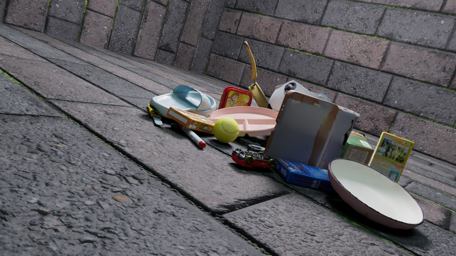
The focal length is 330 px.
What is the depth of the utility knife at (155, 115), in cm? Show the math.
Edges: (148, 103), (162, 126)
True span across the view ≈ 7.0 cm
Span in the image = sqrt((162 - 148)^2 + (126 - 103)^2) = 27 px
Distance from the camera = focal length * true span / span in the image = 330 * 7.0 / 27 = 85.6 cm
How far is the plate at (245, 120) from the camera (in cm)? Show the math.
Edges: (207, 117), (275, 120)
True span across the view ≈ 20.2 cm
Span in the image = sqrt((275 - 207)^2 + (120 - 117)^2) = 68 px
Distance from the camera = focal length * true span / span in the image = 330 * 20.2 / 68 = 98.0 cm
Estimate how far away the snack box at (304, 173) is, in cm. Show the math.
Edges: (274, 168), (329, 182)
True span across the view ≈ 12.4 cm
Span in the image = sqrt((329 - 274)^2 + (182 - 168)^2) = 57 px
Distance from the camera = focal length * true span / span in the image = 330 * 12.4 / 57 = 71.8 cm
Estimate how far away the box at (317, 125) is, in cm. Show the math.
Edges: (277, 113), (347, 139)
True span across the view ≈ 17.9 cm
Span in the image = sqrt((347 - 277)^2 + (139 - 113)^2) = 75 px
Distance from the camera = focal length * true span / span in the image = 330 * 17.9 / 75 = 78.8 cm
